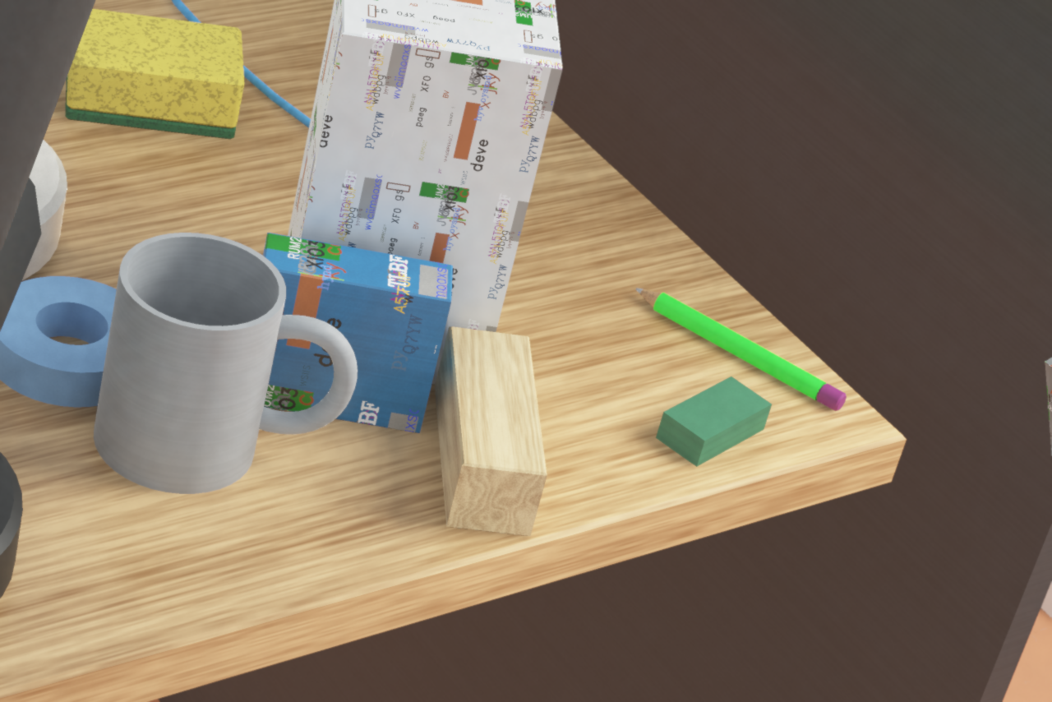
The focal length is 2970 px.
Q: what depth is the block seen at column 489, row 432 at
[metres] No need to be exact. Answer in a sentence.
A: The distance between the lens and the block seen at column 489, row 432 is 1.3 metres.
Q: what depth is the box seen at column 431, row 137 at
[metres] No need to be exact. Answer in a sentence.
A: The distance between the lens and the box seen at column 431, row 137 is 1.3 metres.
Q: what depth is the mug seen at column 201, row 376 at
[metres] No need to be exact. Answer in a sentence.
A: The distance between the lens and the mug seen at column 201, row 376 is 1.2 metres.
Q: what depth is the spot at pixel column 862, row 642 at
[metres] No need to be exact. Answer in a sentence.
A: The distance between the lens and the spot at pixel column 862, row 642 is 1.7 metres.
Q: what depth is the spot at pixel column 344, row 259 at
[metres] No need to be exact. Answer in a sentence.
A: The distance between the lens and the spot at pixel column 344, row 259 is 1.3 metres.
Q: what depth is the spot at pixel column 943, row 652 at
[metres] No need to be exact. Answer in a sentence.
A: The distance between the lens and the spot at pixel column 943, row 652 is 1.6 metres.
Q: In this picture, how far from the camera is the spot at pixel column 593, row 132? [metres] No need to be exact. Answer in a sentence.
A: The spot at pixel column 593, row 132 sits 1.8 metres from the camera.
